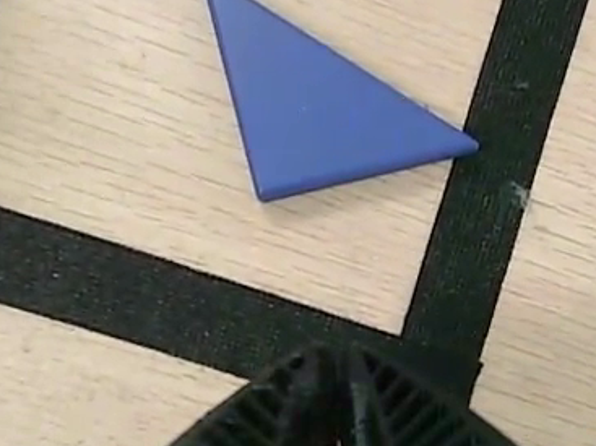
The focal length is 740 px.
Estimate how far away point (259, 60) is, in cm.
14.9
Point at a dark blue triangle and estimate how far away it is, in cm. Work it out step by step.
Location: (314, 102)
Edges: (255, 194), (343, 55)
Span in the image = √((343 - 255)² + (194 - 55)²) = 165 px
Real span ≈ 3.4 cm
Distance = focal length × real span / span in the image = 740 × 3.4 / 165 = 15.2 cm
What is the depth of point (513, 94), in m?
0.165
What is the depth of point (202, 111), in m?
0.156
